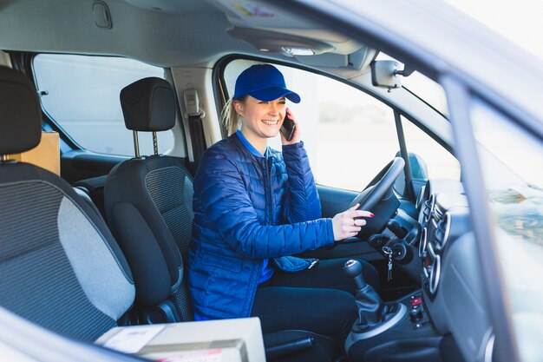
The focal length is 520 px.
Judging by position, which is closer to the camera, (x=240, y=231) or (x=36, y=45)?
(x=240, y=231)

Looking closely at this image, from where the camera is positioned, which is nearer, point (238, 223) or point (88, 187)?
point (238, 223)

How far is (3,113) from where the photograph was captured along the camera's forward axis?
1.34m

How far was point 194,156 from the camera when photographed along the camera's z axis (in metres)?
3.17

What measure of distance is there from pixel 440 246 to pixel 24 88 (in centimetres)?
121

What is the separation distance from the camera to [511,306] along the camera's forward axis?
678 mm

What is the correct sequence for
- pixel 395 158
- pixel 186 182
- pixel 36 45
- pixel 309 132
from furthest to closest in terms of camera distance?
pixel 309 132
pixel 36 45
pixel 186 182
pixel 395 158

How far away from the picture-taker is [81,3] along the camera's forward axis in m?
2.89

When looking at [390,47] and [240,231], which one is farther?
[240,231]

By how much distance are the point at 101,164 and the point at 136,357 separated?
117 inches

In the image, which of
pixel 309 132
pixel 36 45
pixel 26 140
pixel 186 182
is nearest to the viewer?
pixel 26 140

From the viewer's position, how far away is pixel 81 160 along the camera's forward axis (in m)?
3.71

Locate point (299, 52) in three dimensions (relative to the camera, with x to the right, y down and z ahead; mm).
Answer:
(70, -318, 1281)

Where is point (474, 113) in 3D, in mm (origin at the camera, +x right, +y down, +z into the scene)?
(270, -90, 685)

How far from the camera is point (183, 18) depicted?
9.13 ft

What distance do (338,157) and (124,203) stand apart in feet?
6.13

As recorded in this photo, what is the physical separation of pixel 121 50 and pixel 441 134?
1.95 m

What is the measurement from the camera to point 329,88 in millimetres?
2562

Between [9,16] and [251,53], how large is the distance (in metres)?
1.64

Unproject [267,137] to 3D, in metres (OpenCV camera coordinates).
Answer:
(-0.01, -0.16, 1.92)

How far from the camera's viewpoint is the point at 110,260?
1.62m

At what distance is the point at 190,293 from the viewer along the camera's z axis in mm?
1946

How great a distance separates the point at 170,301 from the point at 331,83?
128 centimetres
